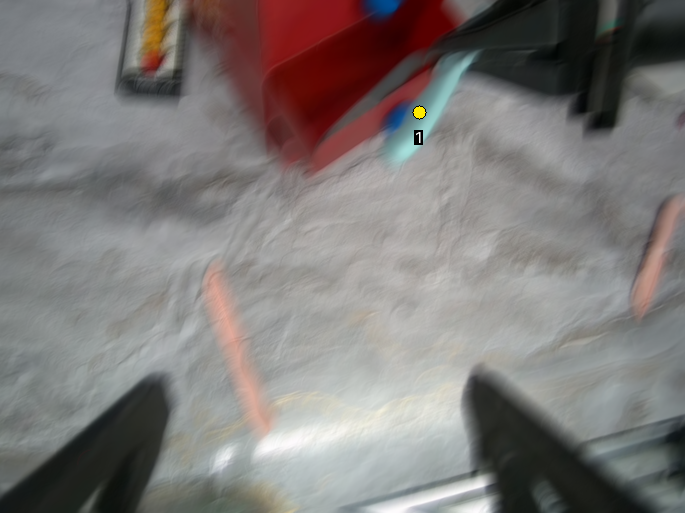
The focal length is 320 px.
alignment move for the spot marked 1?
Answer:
Right 0.060 m, then up 0.053 m.
